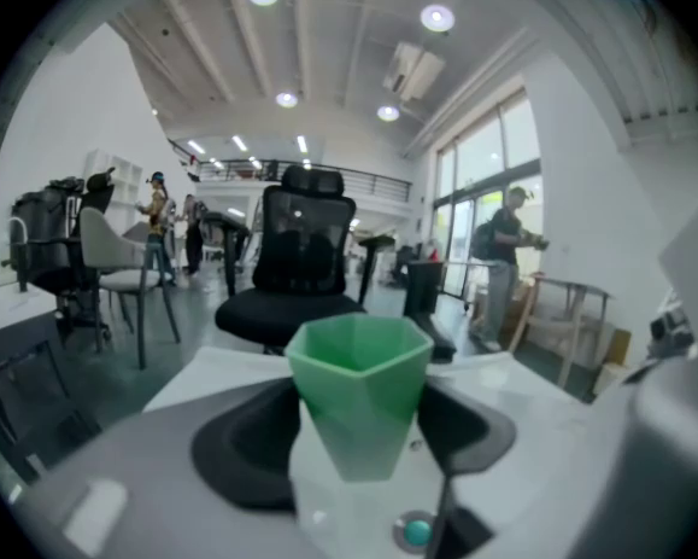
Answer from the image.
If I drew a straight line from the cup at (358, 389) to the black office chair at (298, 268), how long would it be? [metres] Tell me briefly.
0.87 meters or so.
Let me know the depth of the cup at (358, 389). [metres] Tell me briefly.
About 0.07 meters from the camera.
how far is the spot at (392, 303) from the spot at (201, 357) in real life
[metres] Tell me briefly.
About 2.87 meters, straight-line.
